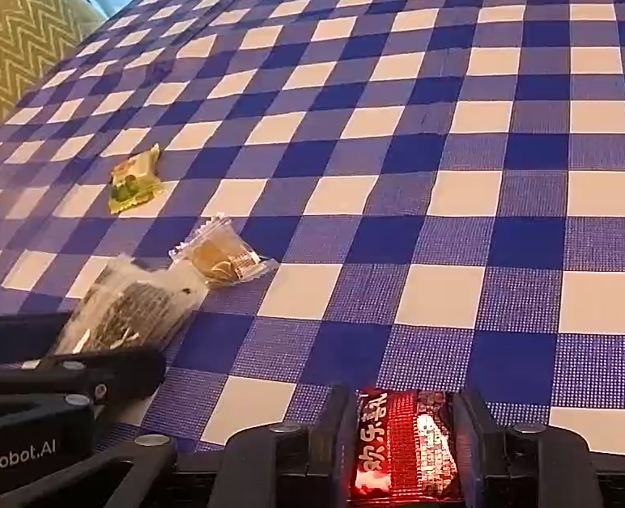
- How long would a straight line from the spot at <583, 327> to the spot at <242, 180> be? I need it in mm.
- approx. 181 mm
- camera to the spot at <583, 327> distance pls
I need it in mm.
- approx. 182 mm
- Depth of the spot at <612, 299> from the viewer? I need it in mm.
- approx. 185 mm
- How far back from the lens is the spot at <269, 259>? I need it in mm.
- approx. 254 mm
